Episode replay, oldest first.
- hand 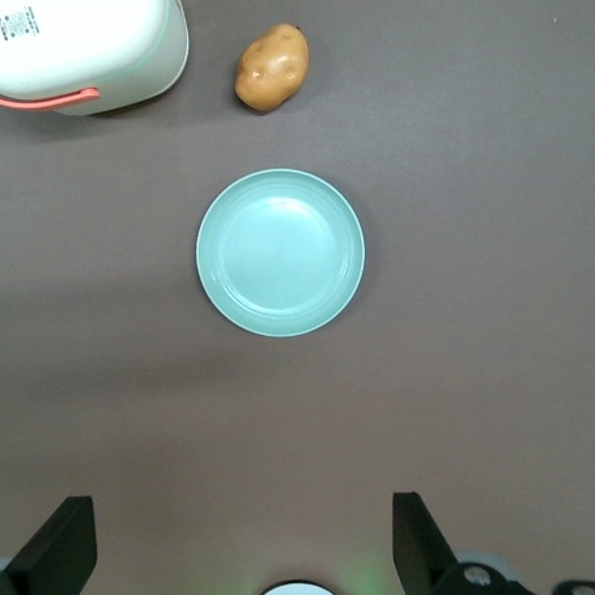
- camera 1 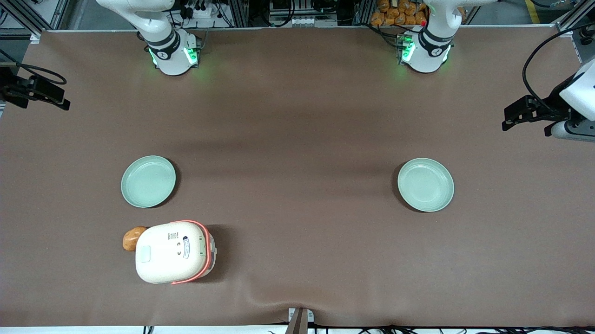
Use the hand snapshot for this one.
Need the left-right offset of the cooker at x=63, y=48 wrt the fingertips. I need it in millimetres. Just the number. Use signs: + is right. -168
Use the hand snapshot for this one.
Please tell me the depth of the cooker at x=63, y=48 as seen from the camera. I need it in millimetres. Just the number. 406
